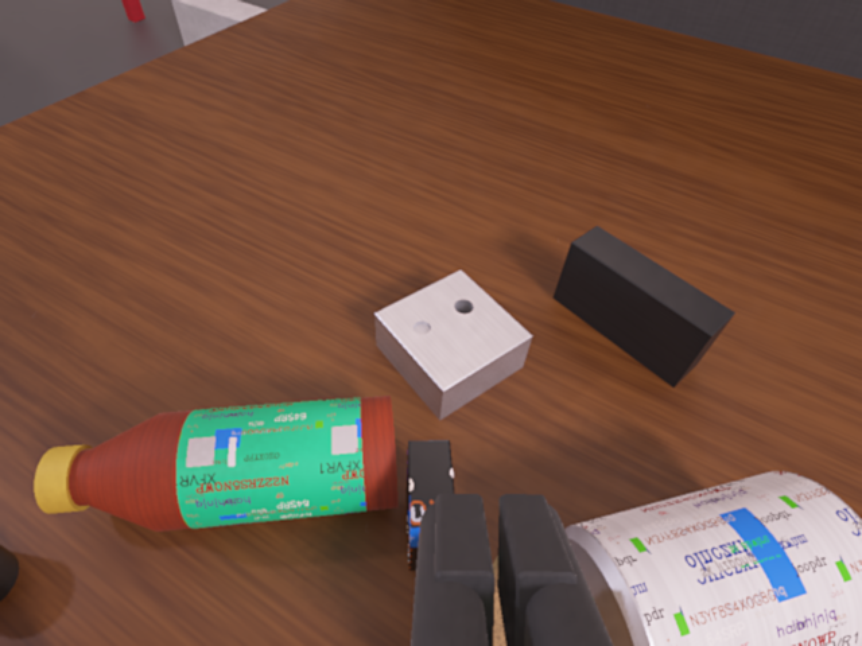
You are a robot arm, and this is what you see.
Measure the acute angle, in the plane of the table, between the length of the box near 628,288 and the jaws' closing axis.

48°.

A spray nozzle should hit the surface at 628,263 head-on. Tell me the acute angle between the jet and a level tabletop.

90°.

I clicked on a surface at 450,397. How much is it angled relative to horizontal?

90°.

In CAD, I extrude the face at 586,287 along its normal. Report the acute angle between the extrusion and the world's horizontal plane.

0°.

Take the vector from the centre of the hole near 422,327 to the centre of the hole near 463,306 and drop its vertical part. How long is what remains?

3 cm.

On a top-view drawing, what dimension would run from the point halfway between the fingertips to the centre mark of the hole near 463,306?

18 cm.

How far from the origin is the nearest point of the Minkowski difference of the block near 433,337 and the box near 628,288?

6 cm.

